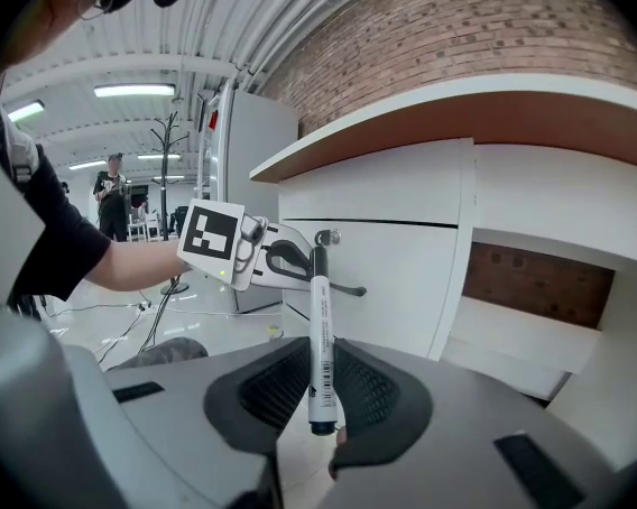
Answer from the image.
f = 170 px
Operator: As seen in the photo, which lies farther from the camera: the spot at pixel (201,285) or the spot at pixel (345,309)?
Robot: The more distant is the spot at pixel (201,285).
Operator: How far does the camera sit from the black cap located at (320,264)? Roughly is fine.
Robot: I'd say 15 centimetres.
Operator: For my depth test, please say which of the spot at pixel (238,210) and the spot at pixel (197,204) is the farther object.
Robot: The spot at pixel (238,210), I'd say.
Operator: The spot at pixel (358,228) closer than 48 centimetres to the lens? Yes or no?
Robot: Yes
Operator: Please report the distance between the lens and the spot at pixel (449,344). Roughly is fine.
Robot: 50 centimetres from the camera.
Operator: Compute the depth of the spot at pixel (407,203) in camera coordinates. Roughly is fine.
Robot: Depth: 16 centimetres.
